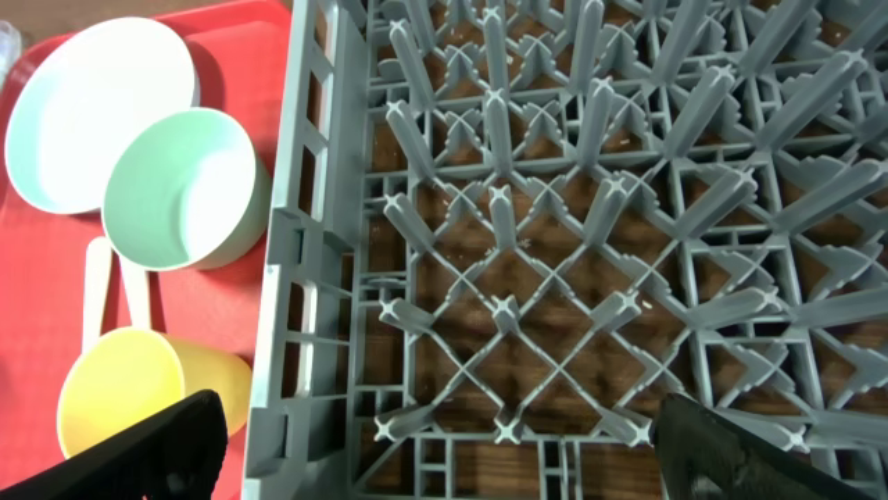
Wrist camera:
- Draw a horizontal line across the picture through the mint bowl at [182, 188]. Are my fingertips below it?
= Yes.
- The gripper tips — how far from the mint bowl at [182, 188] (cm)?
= 33.8
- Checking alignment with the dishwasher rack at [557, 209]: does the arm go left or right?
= right
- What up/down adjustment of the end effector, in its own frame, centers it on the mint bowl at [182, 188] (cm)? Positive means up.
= -3.2
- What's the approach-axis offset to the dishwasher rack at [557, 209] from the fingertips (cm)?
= 19.8
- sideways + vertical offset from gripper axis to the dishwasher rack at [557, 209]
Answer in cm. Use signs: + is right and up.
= [7.2, -2.4]
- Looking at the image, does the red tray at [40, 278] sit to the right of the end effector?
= No.
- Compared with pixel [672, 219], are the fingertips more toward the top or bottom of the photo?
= Bottom.
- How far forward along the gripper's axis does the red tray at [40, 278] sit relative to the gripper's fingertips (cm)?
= 24.7
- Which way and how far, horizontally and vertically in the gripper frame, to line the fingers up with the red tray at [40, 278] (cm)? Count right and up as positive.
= [-32.8, -10.2]
